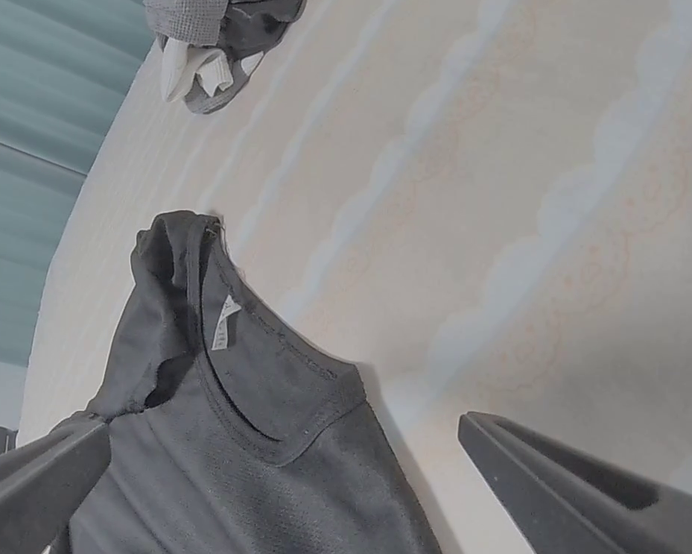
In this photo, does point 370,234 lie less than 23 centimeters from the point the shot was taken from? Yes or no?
Yes.

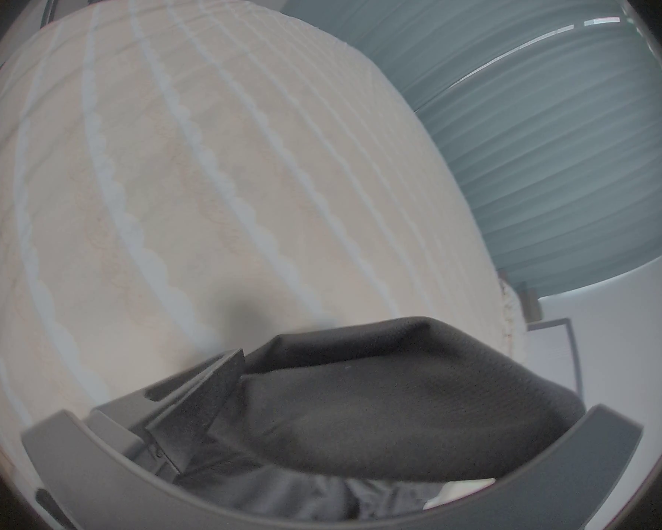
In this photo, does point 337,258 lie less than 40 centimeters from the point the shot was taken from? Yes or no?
Yes.

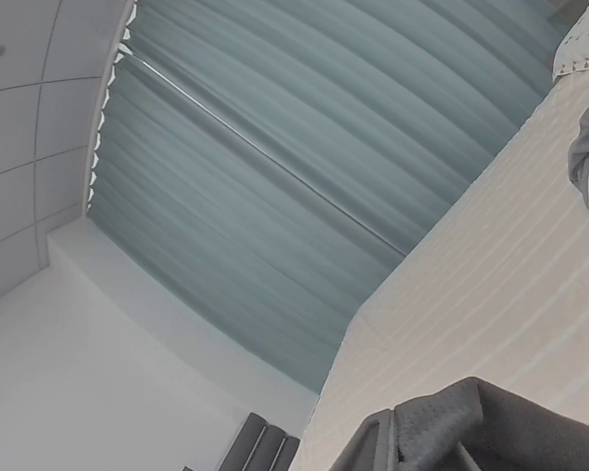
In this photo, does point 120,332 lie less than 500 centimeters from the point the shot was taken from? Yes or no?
Yes.

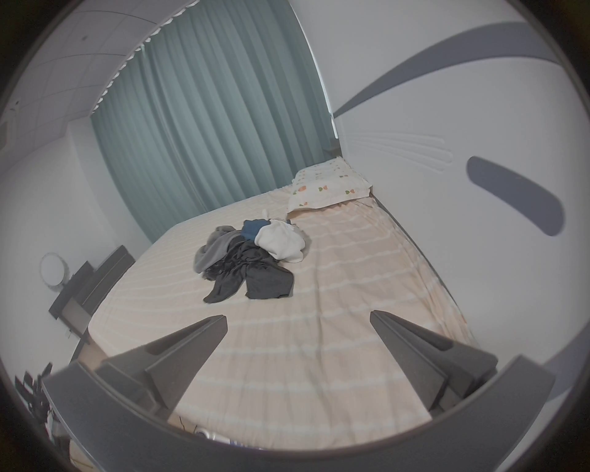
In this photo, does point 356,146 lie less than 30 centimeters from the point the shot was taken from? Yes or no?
No.

